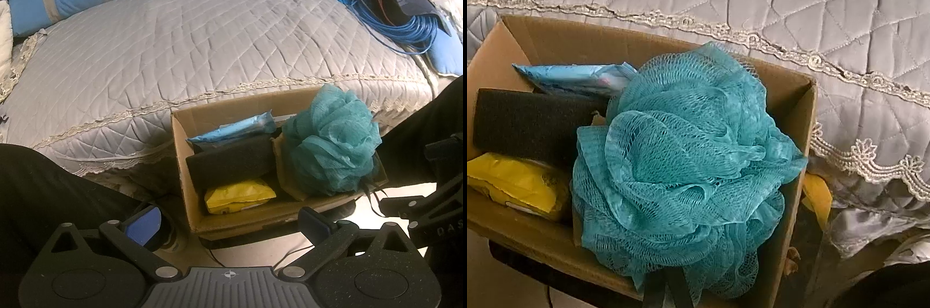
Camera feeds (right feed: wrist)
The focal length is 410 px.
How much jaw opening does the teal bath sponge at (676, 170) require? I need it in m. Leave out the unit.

0.108

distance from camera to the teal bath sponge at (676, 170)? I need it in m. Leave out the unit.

0.167

